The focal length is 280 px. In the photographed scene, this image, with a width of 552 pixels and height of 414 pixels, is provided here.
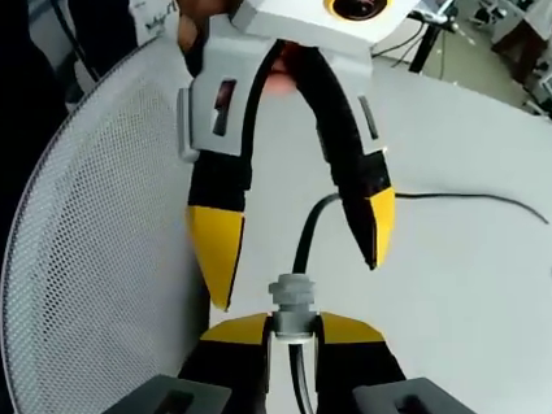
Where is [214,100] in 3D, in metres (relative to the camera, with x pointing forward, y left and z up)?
(0.110, 0.026, 0.045)

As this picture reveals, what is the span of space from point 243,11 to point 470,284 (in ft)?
1.265

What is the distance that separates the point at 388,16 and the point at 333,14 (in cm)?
2.6

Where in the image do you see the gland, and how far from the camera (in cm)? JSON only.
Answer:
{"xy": [292, 303], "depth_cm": 11.3}

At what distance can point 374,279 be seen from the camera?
289mm

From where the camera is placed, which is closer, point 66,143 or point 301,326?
point 301,326

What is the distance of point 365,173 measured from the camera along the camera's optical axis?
0.467 ft

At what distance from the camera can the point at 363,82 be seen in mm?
137

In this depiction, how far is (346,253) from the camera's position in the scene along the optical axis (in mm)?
301

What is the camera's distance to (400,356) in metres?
0.250

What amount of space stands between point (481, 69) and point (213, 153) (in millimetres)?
3048

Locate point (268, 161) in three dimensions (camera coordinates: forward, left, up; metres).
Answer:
(0.347, 0.010, 0.057)

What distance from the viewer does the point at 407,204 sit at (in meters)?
0.337

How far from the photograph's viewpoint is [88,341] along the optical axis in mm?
158

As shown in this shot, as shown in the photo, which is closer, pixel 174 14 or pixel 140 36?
pixel 140 36

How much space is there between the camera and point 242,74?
0.362 ft

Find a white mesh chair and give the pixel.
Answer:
(92, 290)

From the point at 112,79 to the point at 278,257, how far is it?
0.799 feet

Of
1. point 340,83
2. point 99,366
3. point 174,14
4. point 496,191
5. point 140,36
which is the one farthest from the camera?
point 174,14
